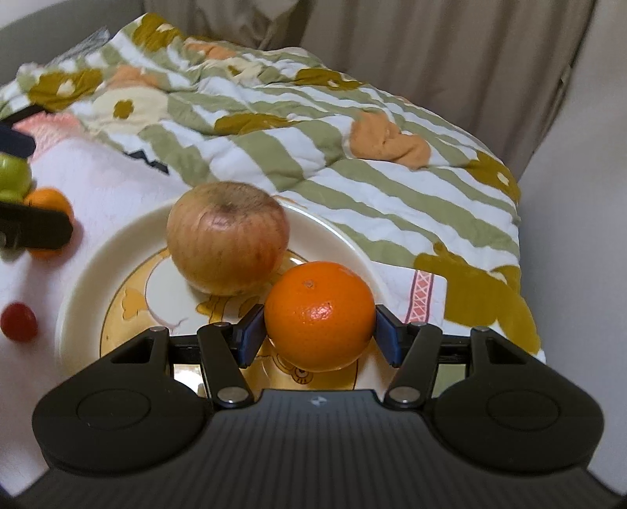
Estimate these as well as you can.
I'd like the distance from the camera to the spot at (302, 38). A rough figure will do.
1.07 m
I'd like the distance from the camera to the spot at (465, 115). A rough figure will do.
1.05 m
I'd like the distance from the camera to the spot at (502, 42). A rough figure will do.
0.75 m
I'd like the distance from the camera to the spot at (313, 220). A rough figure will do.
0.20 m
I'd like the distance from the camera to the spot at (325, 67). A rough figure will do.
1.07 m
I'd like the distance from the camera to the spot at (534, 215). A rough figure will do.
0.75 m
